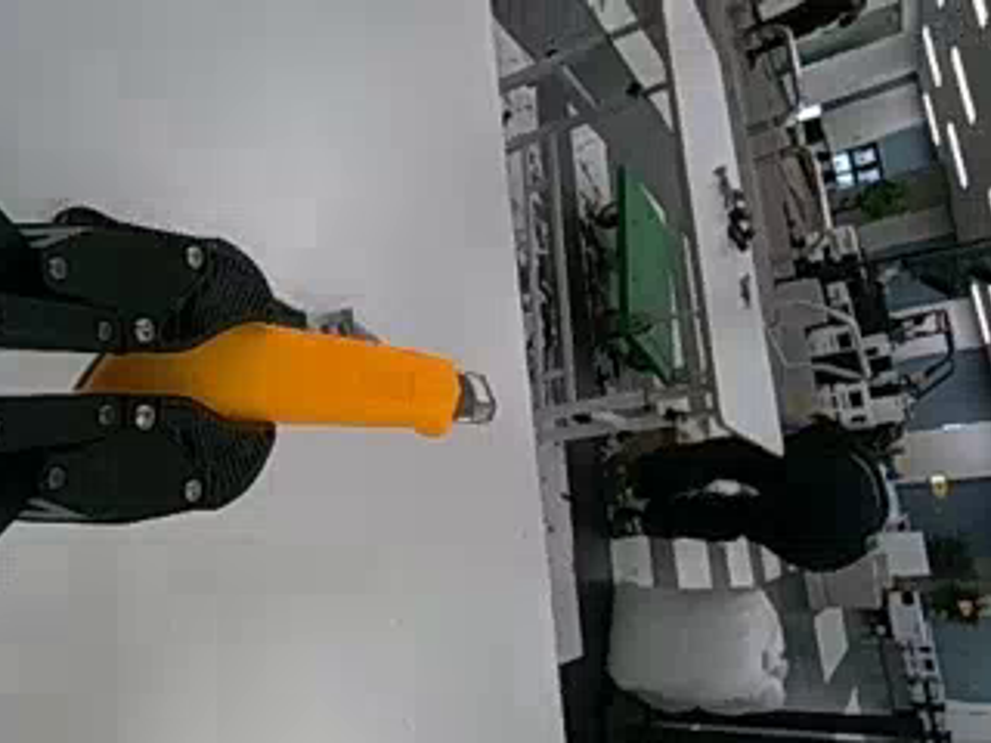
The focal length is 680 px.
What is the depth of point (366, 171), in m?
0.45
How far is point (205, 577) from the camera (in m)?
0.30
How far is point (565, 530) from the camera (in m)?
2.23
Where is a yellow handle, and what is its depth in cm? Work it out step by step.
Position in the image: (277, 376)
Edge pixels: (269, 419), (276, 326)
Apparent size = sqrt((276 - 269)**2 + (419 - 326)**2) = 93 px
Physical size ~ 2.9 cm
Depth = focal length * physical size / apparent size = 680 * 2.9 / 93 = 21.2 cm
